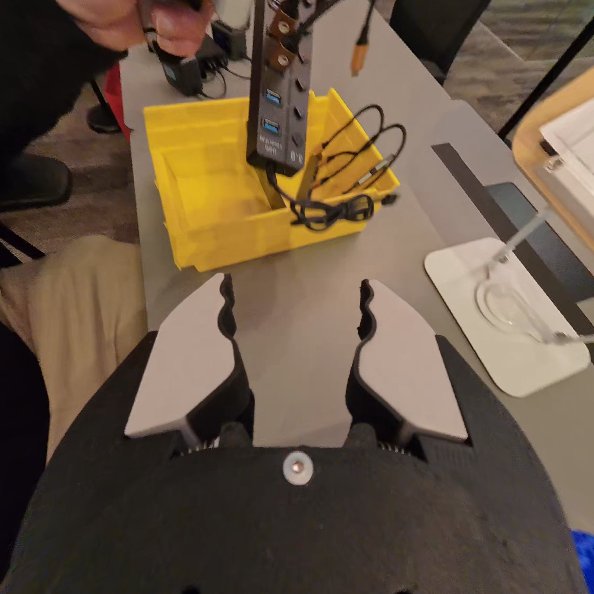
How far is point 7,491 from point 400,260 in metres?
0.506

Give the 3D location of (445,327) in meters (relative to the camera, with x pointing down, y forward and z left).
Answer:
(0.044, 0.356, -0.212)

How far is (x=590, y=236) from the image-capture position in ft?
0.757

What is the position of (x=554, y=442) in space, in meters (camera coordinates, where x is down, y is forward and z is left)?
(0.179, 0.307, -0.317)

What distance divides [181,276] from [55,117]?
19.3 cm

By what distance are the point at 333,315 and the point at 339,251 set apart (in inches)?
4.27

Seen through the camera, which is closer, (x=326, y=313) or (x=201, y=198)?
(x=326, y=313)

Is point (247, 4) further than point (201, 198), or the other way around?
point (201, 198)

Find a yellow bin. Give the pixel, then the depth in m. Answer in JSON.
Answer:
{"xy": [225, 231], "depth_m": 0.283}

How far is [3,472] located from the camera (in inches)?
8.43

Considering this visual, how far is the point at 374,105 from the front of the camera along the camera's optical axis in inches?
20.86

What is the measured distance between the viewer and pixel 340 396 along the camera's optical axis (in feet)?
0.999

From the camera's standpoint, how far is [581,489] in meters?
0.288

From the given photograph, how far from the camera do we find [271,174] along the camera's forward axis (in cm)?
19.9

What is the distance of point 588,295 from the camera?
1.325 feet

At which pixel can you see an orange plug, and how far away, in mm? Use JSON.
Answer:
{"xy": [358, 61], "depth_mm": 264}

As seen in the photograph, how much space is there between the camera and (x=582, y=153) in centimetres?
23.8

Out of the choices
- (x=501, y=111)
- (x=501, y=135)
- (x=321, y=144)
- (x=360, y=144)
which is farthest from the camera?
(x=501, y=111)

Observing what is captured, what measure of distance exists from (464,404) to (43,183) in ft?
1.467
